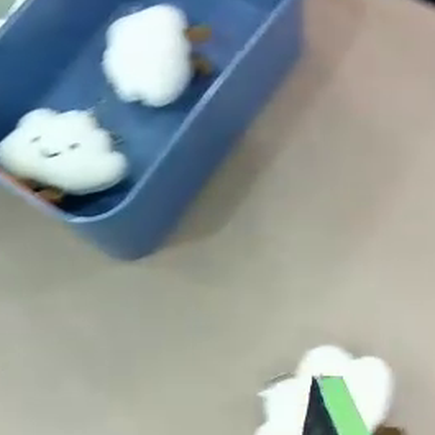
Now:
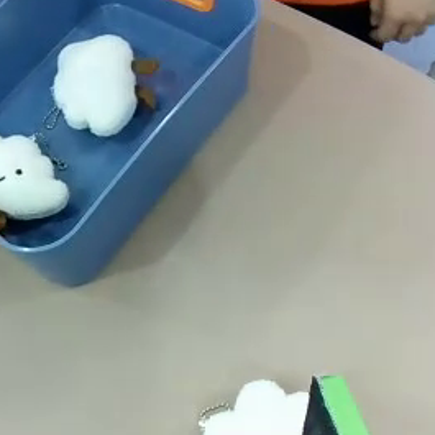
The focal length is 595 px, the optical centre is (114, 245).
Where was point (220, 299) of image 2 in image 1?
[284, 266]
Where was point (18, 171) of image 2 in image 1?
[73, 146]
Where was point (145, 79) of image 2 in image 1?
[200, 47]
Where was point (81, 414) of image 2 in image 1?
[143, 389]
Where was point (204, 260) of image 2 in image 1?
[266, 226]
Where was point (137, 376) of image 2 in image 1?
[200, 348]
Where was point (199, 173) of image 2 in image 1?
[257, 139]
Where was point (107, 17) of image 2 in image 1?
out of view
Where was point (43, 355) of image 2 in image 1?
[104, 330]
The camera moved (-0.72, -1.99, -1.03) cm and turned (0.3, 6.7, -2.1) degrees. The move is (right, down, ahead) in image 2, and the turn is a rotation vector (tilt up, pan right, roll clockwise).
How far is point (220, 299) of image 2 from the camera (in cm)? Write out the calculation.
Same point in image 1: (284, 266)
Lens distortion: too large to triangulate
Depth ≈ 44.3 cm
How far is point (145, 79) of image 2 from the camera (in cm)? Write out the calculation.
Same point in image 1: (200, 47)
Lens distortion: too large to triangulate
Depth ≈ 52.3 cm
